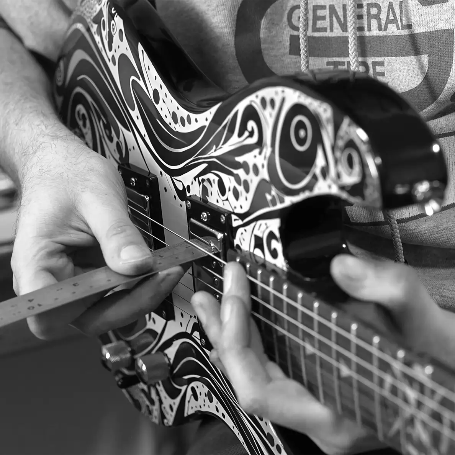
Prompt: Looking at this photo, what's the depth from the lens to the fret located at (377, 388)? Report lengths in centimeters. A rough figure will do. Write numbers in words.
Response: forty-one centimetres

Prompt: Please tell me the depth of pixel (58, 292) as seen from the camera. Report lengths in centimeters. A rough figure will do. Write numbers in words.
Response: forty-nine centimetres

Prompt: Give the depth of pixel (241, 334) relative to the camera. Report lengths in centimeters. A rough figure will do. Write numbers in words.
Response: forty-seven centimetres

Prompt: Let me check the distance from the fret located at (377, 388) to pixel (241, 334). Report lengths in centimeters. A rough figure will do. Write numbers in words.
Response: nine centimetres

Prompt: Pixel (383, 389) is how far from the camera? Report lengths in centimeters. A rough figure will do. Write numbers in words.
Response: forty-one centimetres

